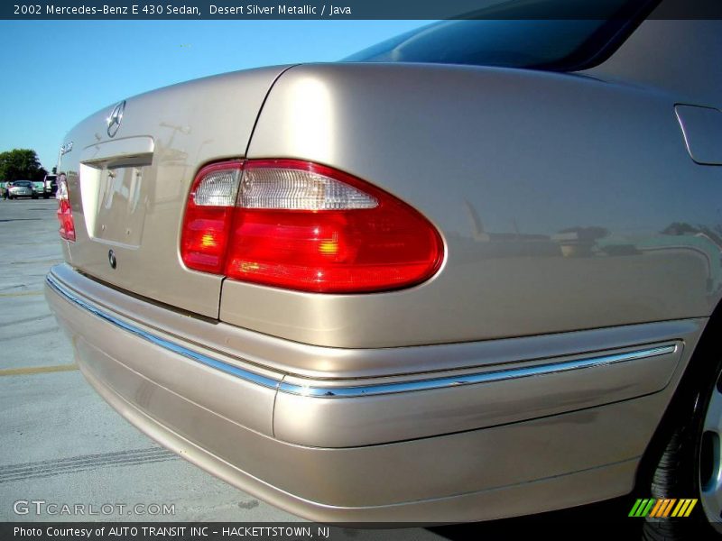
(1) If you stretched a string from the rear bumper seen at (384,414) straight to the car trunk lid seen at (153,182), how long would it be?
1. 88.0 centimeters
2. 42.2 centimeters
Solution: 1.
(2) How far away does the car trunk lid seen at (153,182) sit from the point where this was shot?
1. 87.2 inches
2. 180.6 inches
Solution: 1.
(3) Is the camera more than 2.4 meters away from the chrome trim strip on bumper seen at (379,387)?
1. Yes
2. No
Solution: 2.
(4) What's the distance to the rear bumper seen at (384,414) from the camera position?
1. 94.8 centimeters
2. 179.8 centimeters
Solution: 2.
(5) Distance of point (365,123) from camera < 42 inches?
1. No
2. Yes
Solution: 1.
